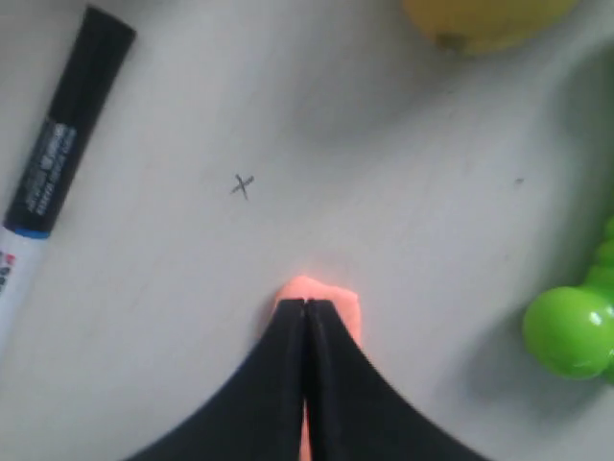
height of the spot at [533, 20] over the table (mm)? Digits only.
43

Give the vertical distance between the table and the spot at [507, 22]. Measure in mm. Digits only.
43

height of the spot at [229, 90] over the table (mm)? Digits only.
0

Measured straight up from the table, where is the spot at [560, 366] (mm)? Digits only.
24

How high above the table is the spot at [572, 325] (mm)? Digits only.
25

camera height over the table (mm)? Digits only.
175

